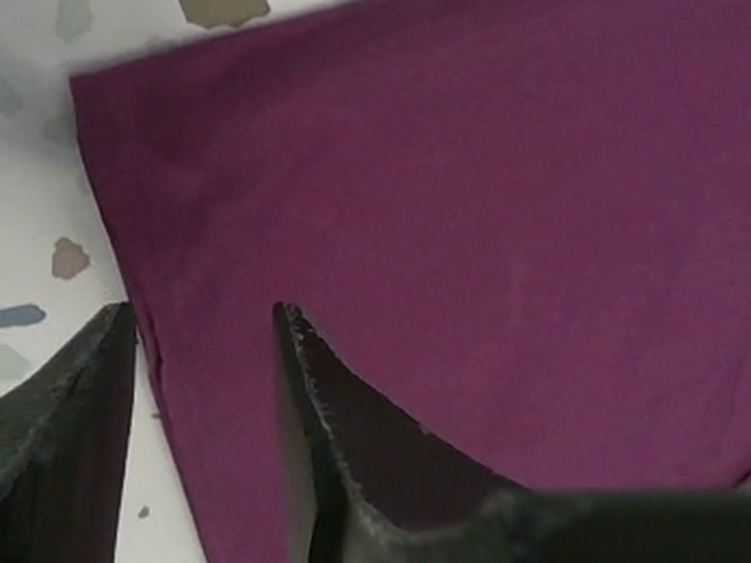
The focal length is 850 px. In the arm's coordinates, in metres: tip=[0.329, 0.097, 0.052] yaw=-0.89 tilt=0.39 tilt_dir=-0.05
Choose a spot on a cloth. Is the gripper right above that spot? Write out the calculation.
Cloth: at (591, 193)
Going straight down, the gripper lands at: (161, 192)
Error right in the picture ≈ 0.111 m
Error up in the picture ≈ -0.018 m
Picture right, in the arm's axes = (cos(yaw), sin(yaw)) = (cos(-0.89), sin(-0.89)) = (0.629, -0.777)
Picture up, in the arm's axes = (-sin(yaw), cos(yaw)) = (0.777, 0.629)
Move = error right × picture right + error up × picture up = 0.111 × (0.629, -0.777) + (-0.018) × (0.777, 0.629) = (0.056, -0.098) m
Target = tip + move = (0.329, 0.097) + (0.056, -0.098) = (0.385, -0.001) m
Distance to move = √(0.056² + (-0.098)²) = 0.113 m
Lined up (within 0.02 m)? 0.113 ≥ 0.02, so no
